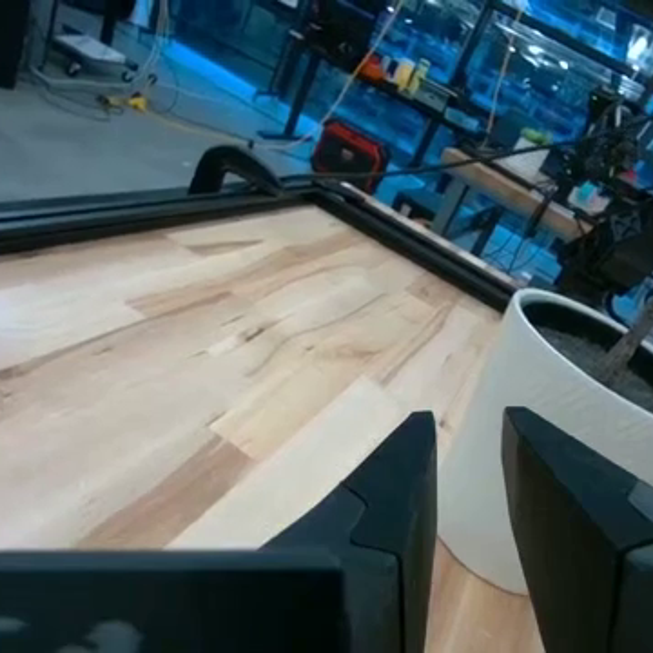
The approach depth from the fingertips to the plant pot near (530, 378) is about 0.162 m.
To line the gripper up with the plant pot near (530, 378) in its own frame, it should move 0.045 m right and 0.062 m down.
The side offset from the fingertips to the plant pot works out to 0.045 m right.
